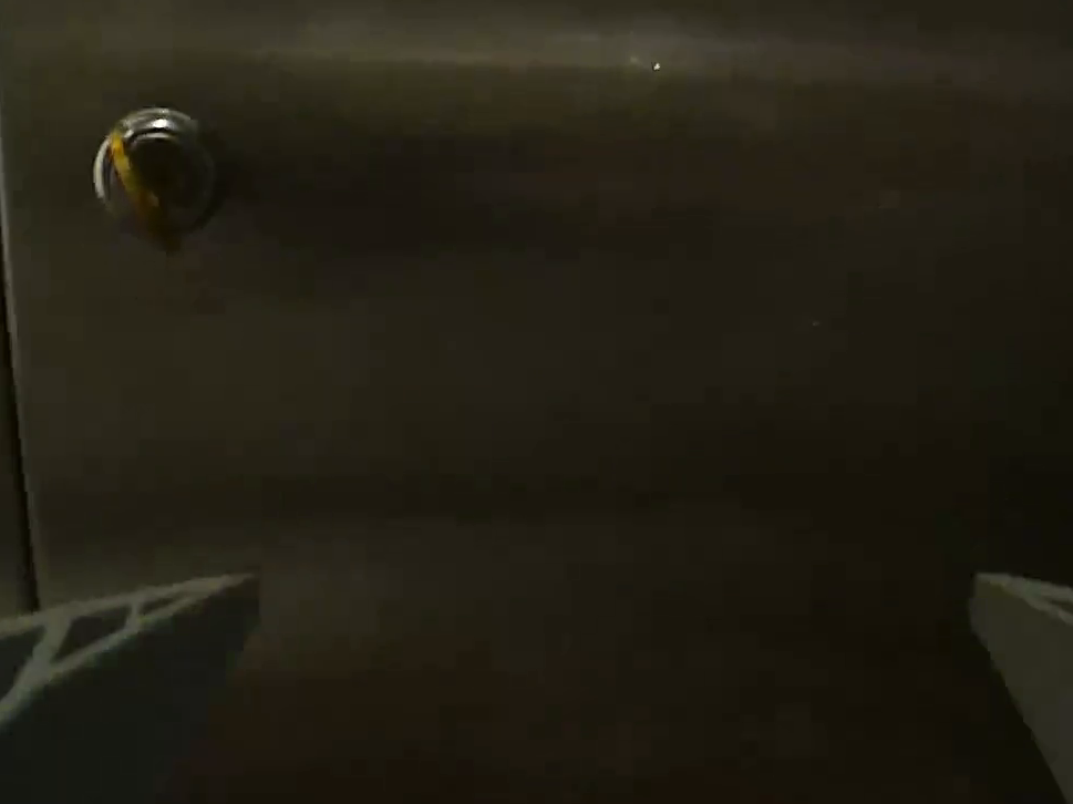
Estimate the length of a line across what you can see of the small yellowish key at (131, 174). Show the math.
Physical span ≈ 2.2 cm
Endpoints: (111, 133), (169, 249)
Span in pixels = √((169 − 111)² + (249 − 133)²) = 130 px
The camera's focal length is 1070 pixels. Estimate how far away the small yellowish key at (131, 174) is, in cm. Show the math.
Distance = focal length × physical span / span in pixels = 1070 × 2.2 / 130 = 18.1 cm
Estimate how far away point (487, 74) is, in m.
0.192
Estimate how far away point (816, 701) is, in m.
0.257
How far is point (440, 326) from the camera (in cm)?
20.2
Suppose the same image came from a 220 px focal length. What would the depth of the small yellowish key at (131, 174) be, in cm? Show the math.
Distance = focal length × physical span / span in pixels = 220 × 2.2 / 130 = 3.7 cm
